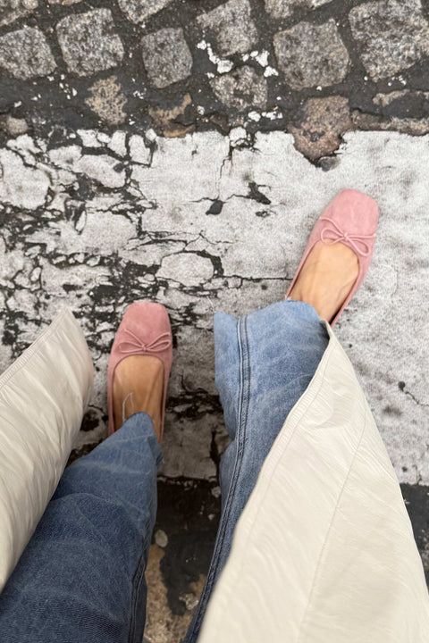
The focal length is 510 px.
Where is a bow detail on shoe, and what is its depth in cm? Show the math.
Pixel: (345, 237)
Edges: (319, 220), (370, 247)
Apparent size = √((370 - 319)² + (247 - 220)²) = 58 px
Actual size ≈ 7.5 cm
Distance = focal length × actual size / apparent size = 510 × 7.5 / 58 = 65.9 cm
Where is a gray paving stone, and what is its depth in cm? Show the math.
Pixel: (311, 54)
Edges: (274, 45), (349, 64)
Apparent size = √((349 - 274)² + (64 - 45)²) = 77 px
Actual size ≈ 9.3 cm
Distance = focal length × actual size / apparent size = 510 × 9.3 / 77 = 61.6 cm
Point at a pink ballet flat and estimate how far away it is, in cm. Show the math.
Pixel: (346, 230)
Edges: (330, 323), (357, 191)
Apparent size = √((357 - 330)² + (323 - 191)²) = 135 px
Actual size ≈ 17.2 cm
Distance = focal length × actual size / apparent size = 510 × 17.2 / 135 = 65.0 cm
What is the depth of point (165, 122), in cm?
63.8
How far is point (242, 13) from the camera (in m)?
0.61
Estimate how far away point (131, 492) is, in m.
0.50
